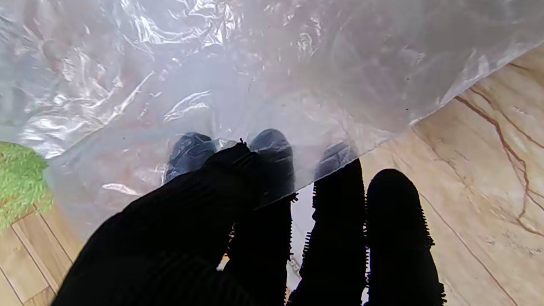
[request] Would you say the spot at [450, 166] lies more than 380 millimetres from where the camera is? True or false?
[reply] false
[request] Relative to the camera, is the spot at [519, 94] nearer than the spot at [61, 217]? True or false?
[reply] true
[request] I wonder if the spot at [507, 220] is further away from the camera than the spot at [473, 295]. True or false?
[reply] false
[request] Compare the spot at [524, 128] with the spot at [37, 182]: which one is closer to the camera?
[reply] spot at [524, 128]
[request] Q: distance between the spot at [37, 182] and the spot at [473, 295], in millimetres? Leave out the unit.
[reply] 408
